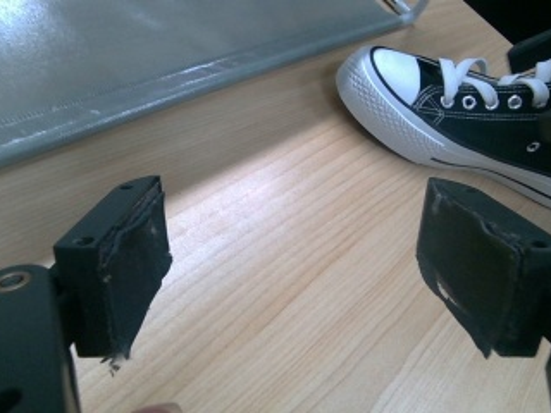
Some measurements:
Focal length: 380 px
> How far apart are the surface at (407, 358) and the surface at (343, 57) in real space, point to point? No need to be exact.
25 cm.
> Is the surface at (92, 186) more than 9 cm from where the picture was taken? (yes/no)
Yes.
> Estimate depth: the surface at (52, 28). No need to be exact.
23 cm.
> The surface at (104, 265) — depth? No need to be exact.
7 cm.
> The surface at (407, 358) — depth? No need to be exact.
21 cm.
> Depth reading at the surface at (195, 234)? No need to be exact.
20 cm.
